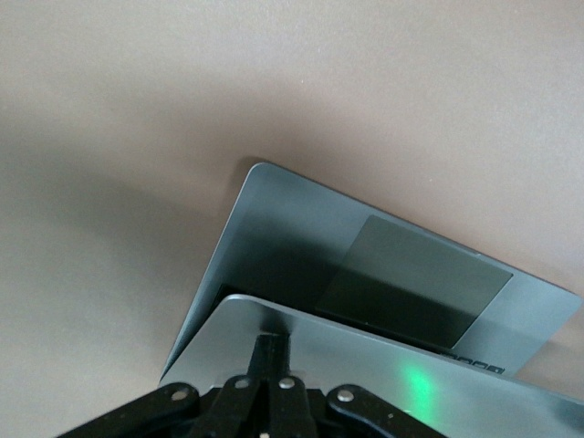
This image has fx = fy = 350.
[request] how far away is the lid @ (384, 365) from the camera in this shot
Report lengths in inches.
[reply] In camera coordinates, the lid @ (384, 365) has a depth of 7.7 inches.
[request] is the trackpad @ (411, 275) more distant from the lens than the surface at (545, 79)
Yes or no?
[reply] yes
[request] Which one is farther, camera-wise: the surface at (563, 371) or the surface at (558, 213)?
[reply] As for the surface at (563, 371) and the surface at (558, 213), the farther away is the surface at (563, 371).
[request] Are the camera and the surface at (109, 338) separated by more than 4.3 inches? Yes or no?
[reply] yes
